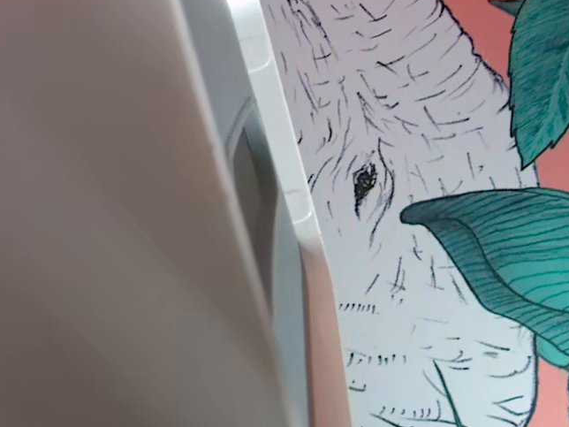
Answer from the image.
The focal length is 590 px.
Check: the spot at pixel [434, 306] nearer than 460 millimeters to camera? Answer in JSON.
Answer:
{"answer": false}
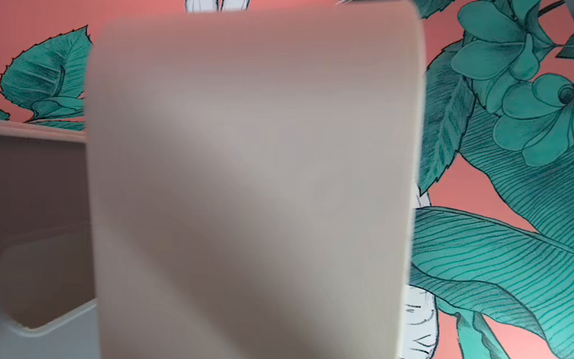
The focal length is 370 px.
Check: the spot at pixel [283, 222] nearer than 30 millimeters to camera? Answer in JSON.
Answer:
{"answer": false}
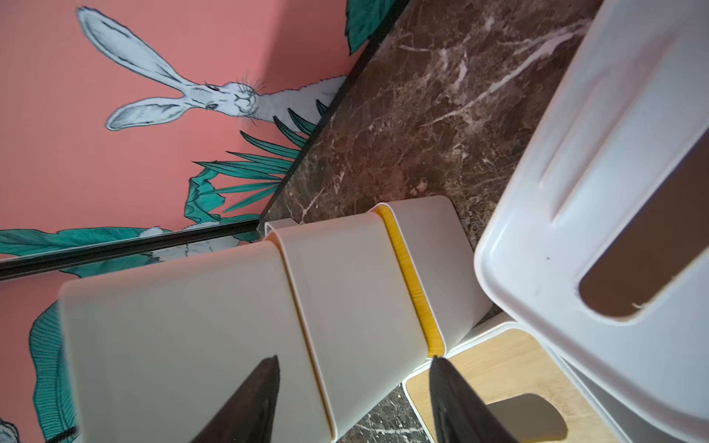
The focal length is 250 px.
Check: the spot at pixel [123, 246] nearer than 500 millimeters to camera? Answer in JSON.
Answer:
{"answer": false}
